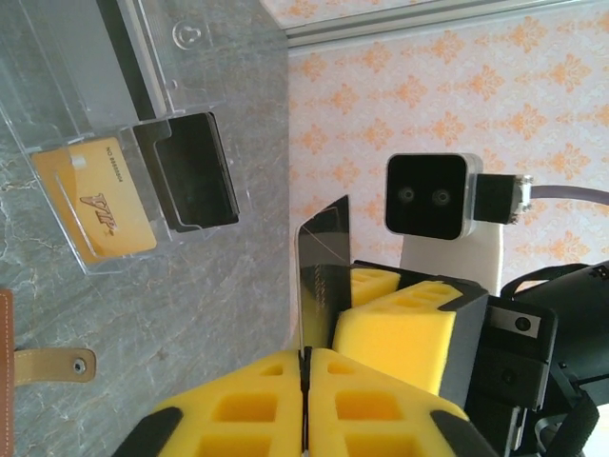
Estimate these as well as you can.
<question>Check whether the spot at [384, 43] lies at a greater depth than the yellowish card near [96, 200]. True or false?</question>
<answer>true</answer>
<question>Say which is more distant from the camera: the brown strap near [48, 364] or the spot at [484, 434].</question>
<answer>the brown strap near [48, 364]</answer>
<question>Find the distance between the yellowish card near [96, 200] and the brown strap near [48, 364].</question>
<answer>11.1 cm</answer>
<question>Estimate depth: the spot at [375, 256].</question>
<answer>69.7 cm</answer>
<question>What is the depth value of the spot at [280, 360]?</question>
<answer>8.3 cm</answer>
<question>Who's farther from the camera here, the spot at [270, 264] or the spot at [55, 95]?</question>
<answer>the spot at [270, 264]</answer>
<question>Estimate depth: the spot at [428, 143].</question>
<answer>66.8 cm</answer>
